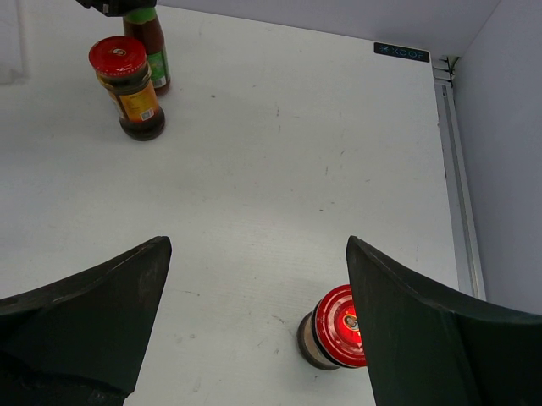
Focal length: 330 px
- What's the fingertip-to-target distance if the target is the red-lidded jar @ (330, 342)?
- about 15.9 centimetres
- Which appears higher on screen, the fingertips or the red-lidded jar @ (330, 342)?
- the fingertips
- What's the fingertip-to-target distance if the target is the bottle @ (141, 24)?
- about 40.3 centimetres
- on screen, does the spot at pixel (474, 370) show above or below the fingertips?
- below
